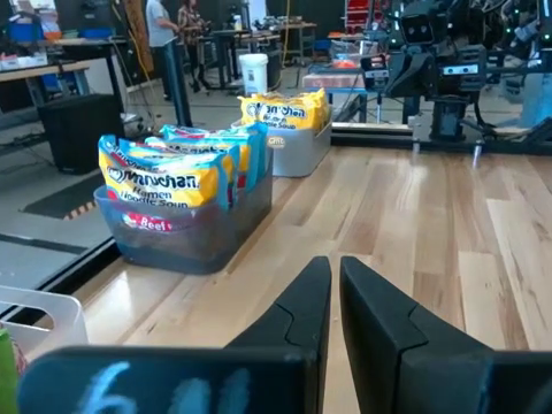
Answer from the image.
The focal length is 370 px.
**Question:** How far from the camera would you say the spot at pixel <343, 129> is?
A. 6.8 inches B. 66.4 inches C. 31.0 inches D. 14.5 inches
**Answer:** C

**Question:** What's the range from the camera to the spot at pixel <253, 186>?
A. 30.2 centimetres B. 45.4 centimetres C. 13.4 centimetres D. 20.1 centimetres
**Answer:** B

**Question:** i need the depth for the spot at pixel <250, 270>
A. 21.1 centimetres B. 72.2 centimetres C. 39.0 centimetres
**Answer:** C

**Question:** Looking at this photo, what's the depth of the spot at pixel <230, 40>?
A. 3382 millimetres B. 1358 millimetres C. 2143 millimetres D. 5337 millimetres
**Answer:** D

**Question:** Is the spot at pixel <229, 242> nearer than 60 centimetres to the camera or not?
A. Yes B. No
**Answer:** A

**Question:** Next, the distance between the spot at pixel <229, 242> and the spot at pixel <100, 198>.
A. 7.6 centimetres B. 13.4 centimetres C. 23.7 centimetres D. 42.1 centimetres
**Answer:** B

